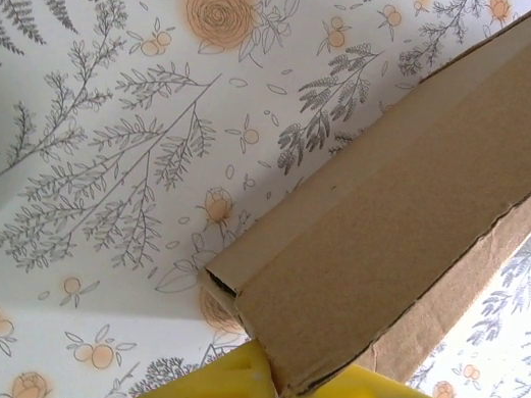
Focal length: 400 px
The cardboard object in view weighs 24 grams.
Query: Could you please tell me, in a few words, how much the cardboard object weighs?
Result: 24 grams
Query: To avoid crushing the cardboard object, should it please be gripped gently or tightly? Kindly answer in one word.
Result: Gently
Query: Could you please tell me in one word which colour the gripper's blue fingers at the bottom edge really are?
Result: Yellow
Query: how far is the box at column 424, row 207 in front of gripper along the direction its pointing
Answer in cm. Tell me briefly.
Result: The box at column 424, row 207: 2.1 cm.
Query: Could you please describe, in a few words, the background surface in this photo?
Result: White with a floral print
